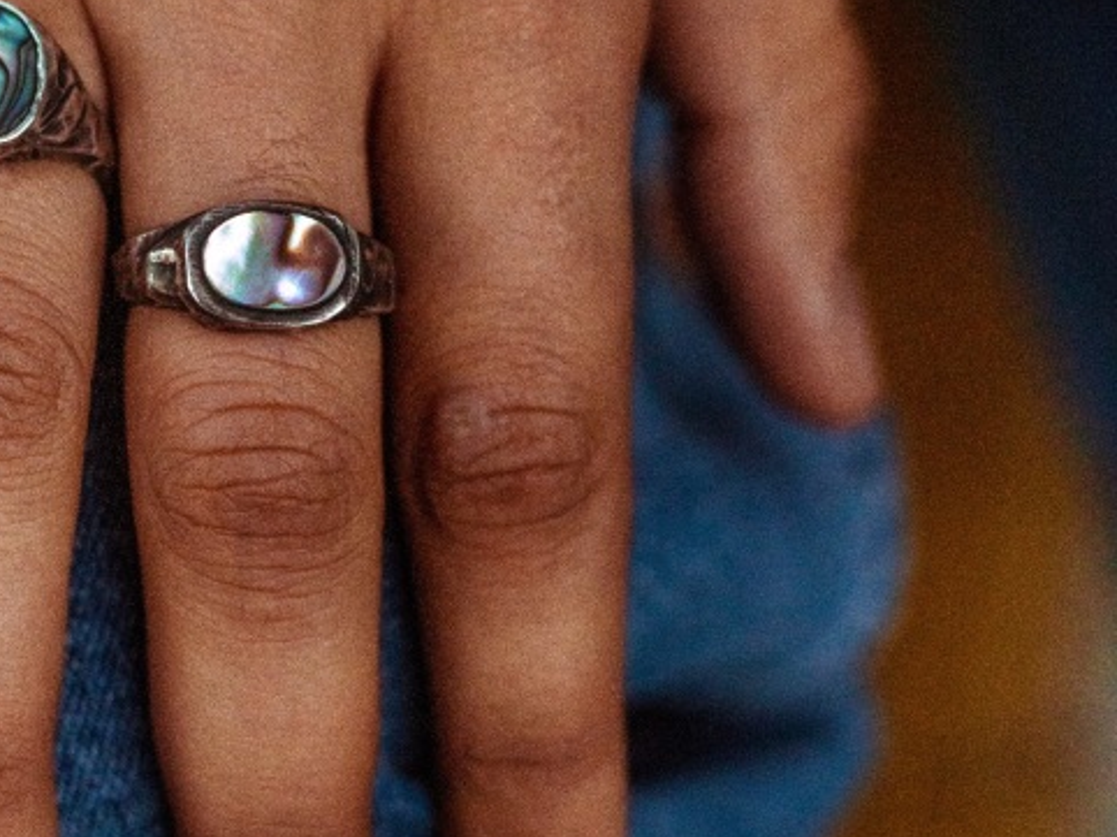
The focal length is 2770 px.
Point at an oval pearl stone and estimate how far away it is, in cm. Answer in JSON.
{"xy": [274, 260], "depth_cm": 21.1}
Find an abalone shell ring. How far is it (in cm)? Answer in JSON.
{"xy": [258, 267], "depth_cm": 21.1}
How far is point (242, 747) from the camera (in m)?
0.21
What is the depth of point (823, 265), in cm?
26.1
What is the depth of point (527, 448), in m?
0.22
